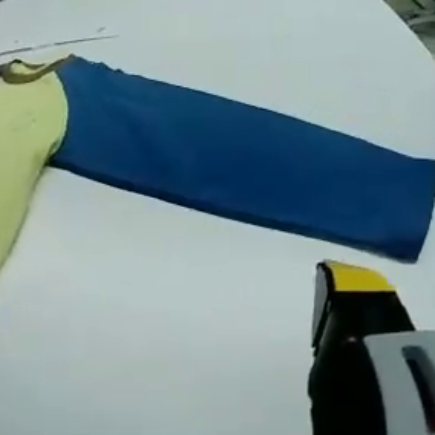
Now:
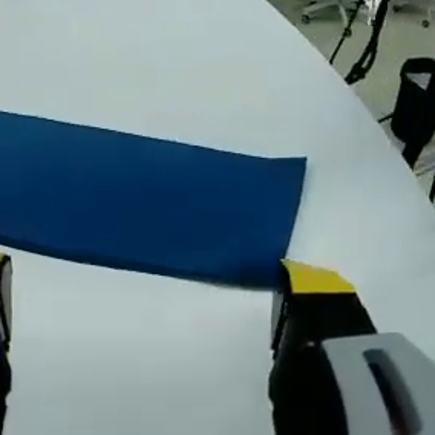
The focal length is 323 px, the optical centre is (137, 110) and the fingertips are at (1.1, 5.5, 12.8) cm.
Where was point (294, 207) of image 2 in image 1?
[431, 203]
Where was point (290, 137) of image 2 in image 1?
[417, 140]
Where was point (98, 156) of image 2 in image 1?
[266, 134]
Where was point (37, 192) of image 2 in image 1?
[211, 160]
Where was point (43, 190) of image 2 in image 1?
[218, 159]
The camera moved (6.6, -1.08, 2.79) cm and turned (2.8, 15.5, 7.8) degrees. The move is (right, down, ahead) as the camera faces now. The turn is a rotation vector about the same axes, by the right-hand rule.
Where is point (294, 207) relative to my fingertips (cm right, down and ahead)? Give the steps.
Match in image 1: (431, 203)
Lens distortion: too large to triangulate
Estimated depth ≈ 15.5 cm
Right of the camera ≈ 8.5 cm
Down from the camera ≈ 5.2 cm
Offset = (right, down, depth) - fingertips = (8.5, 5.2, 15.5) - (1.1, 5.5, 12.8) = (7.4, -0.3, 2.7) cm
If I closed now, would that point be between the fingertips? no
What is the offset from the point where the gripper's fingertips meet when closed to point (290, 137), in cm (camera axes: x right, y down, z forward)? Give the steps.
Match in image 1: (417, 140)
Lens distortion: too large to triangulate
Estimated depth ≈ 19.9 cm
Right of the camera ≈ 10.2 cm
Down from the camera ≈ 1.8 cm
Offset = (right, down, depth) - fingertips = (10.2, 1.8, 19.9) - (1.1, 5.5, 12.8) = (9.1, -3.7, 7.1) cm
If I closed now, would that point be between the fingertips? no
